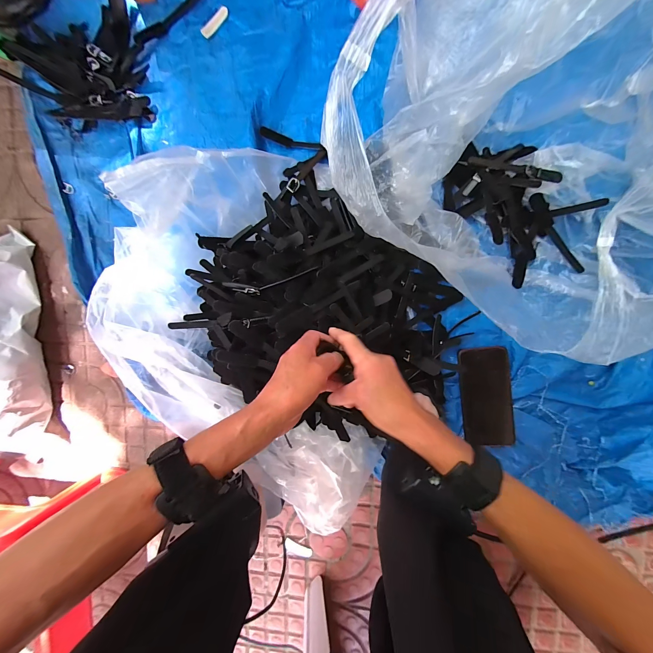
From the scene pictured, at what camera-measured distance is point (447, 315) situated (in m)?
0.468

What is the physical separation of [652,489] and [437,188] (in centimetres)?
56.3

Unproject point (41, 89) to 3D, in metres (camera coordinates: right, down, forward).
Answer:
(-0.523, -0.435, 0.512)

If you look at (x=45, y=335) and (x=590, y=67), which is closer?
(x=590, y=67)

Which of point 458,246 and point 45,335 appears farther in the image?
point 45,335

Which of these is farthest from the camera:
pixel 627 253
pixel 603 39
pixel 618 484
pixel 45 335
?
pixel 45 335

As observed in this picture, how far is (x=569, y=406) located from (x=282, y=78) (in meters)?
0.710

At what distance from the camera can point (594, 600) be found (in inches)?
7.36

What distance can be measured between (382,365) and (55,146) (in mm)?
714

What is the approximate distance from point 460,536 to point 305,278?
32.9cm

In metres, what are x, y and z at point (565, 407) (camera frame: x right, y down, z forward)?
(0.394, 0.134, 0.461)

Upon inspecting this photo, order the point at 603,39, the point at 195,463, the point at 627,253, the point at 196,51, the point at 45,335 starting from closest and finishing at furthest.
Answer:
the point at 195,463 → the point at 603,39 → the point at 627,253 → the point at 196,51 → the point at 45,335

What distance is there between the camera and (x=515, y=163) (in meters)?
0.412

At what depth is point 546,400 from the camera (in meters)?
0.462

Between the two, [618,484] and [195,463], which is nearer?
[195,463]

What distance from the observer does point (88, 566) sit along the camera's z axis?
0.536ft

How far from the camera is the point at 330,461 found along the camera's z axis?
1.375ft

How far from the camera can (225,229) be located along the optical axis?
0.435m

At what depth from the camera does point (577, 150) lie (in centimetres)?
39.0

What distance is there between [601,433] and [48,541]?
670mm

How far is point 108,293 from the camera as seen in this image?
1.247 ft

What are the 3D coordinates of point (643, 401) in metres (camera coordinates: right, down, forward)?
(0.479, 0.113, 0.421)

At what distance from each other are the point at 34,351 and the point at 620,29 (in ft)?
3.037
